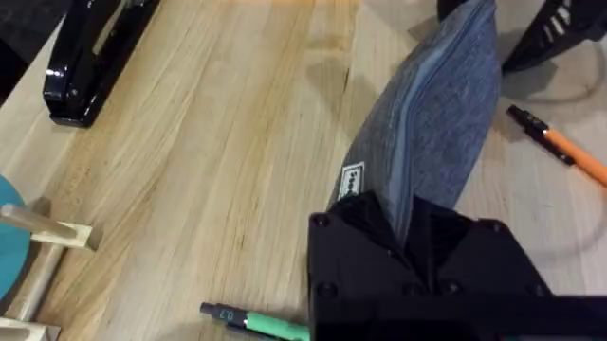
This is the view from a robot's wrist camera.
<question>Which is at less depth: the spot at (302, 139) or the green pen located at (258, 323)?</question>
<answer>green pen located at (258, 323)</answer>
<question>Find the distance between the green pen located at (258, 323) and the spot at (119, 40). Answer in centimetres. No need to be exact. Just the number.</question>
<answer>30</answer>
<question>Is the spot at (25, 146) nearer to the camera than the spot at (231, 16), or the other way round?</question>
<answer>spot at (25, 146)</answer>
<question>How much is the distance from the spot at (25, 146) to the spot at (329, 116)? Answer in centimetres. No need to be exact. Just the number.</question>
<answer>27</answer>
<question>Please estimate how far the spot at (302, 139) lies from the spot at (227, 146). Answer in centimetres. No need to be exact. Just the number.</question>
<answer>6</answer>
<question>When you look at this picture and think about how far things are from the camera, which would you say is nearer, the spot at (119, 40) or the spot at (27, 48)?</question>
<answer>spot at (119, 40)</answer>
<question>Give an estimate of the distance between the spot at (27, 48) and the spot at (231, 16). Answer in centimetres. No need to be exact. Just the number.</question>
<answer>179</answer>
